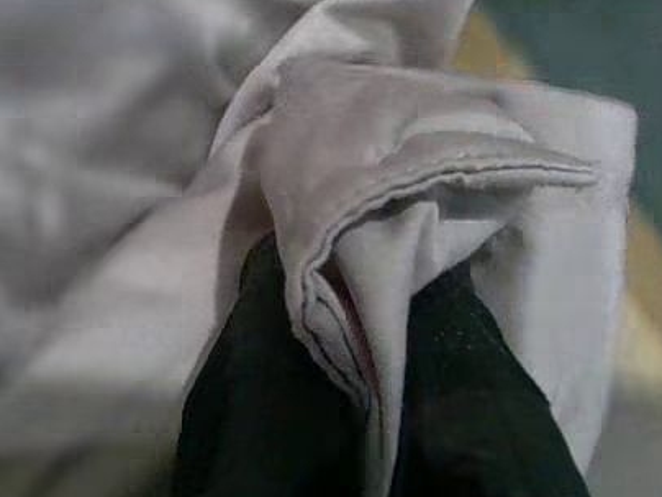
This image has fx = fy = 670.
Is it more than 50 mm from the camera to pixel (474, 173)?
Yes.
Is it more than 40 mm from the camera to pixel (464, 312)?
Yes.
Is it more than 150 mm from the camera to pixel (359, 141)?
No.
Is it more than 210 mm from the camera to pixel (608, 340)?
No.
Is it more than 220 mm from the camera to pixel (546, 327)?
No.
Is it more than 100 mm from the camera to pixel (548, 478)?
No.
